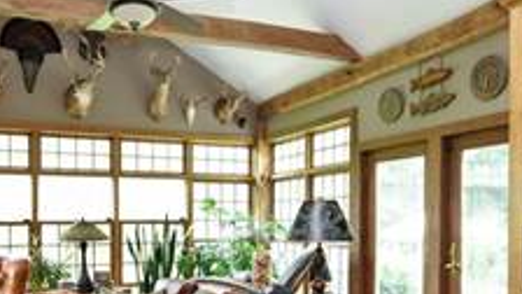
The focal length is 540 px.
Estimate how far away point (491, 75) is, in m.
3.866
